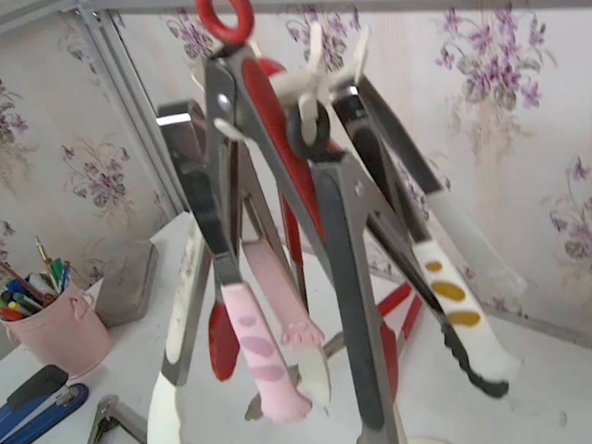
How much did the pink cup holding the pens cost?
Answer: Can't tell from the photo.
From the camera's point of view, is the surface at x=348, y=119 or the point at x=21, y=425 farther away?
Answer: point at x=21, y=425
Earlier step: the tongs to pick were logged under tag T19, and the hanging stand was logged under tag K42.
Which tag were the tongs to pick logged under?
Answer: The tongs to pick were logged under tag T19.
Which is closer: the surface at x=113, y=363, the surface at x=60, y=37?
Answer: surface at x=113, y=363
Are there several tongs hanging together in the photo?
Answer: Yes, several tongs are hanging together.
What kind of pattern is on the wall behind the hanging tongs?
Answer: The wall has a pattern of purple flowers with green leaves on a pale background.
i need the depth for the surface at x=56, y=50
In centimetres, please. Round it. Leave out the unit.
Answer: 84
